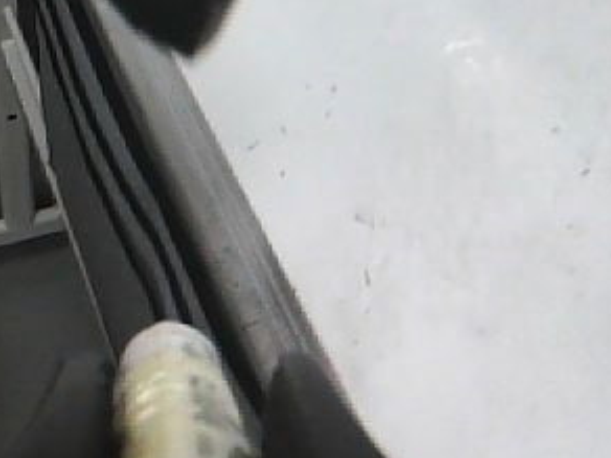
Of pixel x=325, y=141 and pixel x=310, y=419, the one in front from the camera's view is pixel x=310, y=419.
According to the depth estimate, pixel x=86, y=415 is 0.096 meters from the camera.
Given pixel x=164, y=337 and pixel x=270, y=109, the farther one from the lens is pixel x=270, y=109.
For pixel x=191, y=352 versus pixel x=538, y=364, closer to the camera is pixel x=191, y=352.
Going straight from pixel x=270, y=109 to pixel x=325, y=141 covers 0.025 meters.
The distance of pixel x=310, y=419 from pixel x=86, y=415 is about 0.021 meters.
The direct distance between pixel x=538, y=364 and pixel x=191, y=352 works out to 0.165 meters.
